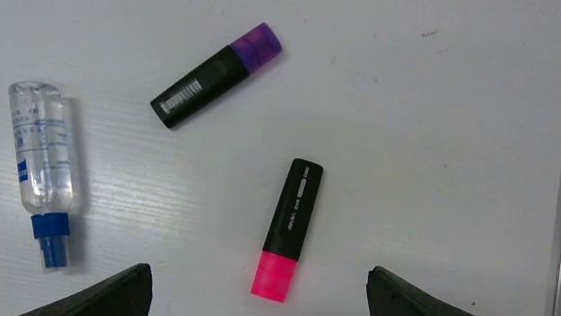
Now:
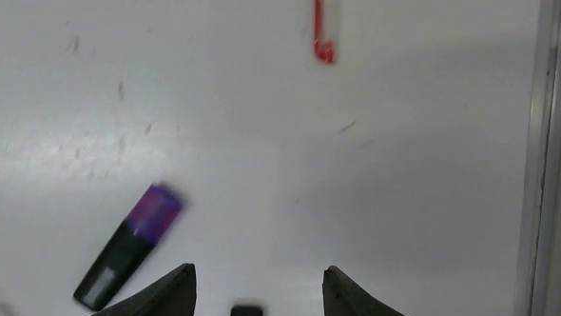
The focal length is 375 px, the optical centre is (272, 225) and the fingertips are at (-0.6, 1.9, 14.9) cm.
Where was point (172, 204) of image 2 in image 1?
[276, 42]
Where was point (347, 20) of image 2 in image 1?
out of view
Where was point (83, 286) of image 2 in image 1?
[163, 95]
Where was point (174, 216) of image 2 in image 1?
[272, 57]
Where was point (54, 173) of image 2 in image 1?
out of view
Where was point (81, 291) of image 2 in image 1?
[159, 99]
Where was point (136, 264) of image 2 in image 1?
[225, 87]
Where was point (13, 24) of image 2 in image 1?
out of view
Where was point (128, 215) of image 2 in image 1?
[234, 42]
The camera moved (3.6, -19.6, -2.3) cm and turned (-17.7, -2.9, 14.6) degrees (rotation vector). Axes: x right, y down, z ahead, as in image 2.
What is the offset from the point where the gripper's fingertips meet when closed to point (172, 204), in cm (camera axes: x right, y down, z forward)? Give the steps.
Match in image 1: (276, 42)
Lens distortion: small
With the camera's turn undone = (276, 42) rotated by (17.7, 2.9, -14.6) degrees = (224, -128)
Shift in y = -128 - 204 = -332 px
Pixels from centre = -128 - 225 = -353 px
Depth = (focal length × move down - pixels from centre × move ahead) / shift = (375 × (-19.6) - (-353) × (-2.3)) / (-332) = (-7350 - 811.9) / (-332) = -8161.9 / (-332) = 24.6 cm
Right of the camera = (x - centre x) × depth / focal length = (172 - 272) × 24.6 / 375 = -6.6 cm
Down from the camera = (y - centre y) × depth / focal length = (204 - 225) × 24.6 / 375 = -1.4 cm
Offset = (right, down, depth) - fingertips = (-6.6, -1.4, 24.6) - (-0.6, 1.9, 14.9) = (-6.0, -3.3, 9.7) cm
Is that point where the fingertips would close? no
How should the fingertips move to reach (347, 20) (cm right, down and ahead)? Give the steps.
Match in image 1: out of view, so can't triangulate
Depth ≈ 22.9 cm
Right of the camera ≈ 4.6 cm
Down from the camera ≈ -12.7 cm
Offset = (right, down, depth) - fingertips = (4.6, -12.7, 22.9) - (-0.6, 1.9, 14.9) = (5.2, -14.6, 8.0) cm
Is that point where the fingertips would close? no
